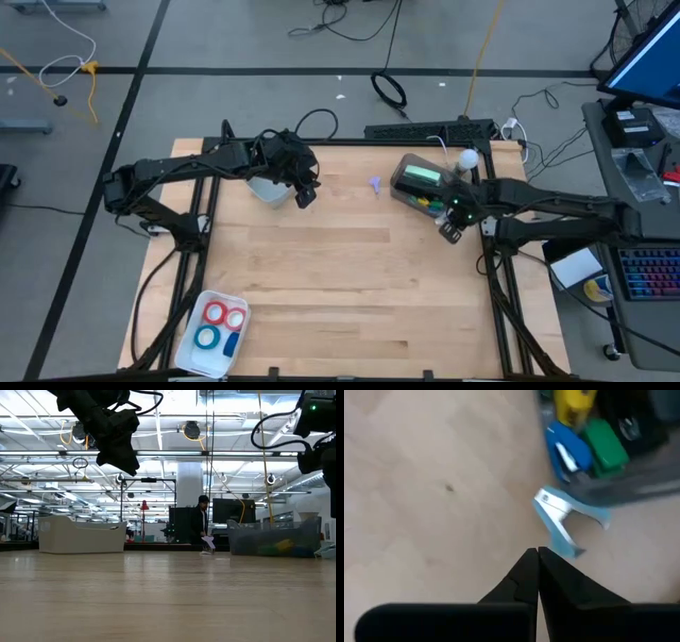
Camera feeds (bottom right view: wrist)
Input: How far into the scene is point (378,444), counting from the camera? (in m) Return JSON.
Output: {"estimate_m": 0.190}
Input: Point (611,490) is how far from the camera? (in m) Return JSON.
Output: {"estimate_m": 0.176}
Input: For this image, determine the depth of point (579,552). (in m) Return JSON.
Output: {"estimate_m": 0.173}
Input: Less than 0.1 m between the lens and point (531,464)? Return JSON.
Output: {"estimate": false}
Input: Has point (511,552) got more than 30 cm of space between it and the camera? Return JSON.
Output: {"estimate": false}
